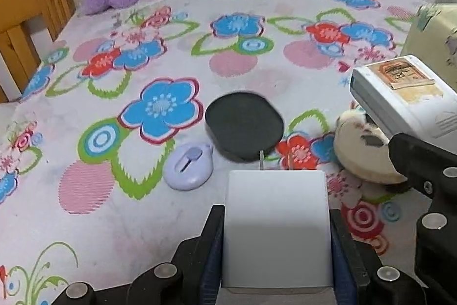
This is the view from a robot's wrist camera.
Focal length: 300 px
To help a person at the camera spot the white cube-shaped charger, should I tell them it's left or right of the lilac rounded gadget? Right
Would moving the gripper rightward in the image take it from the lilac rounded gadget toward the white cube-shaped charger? Yes
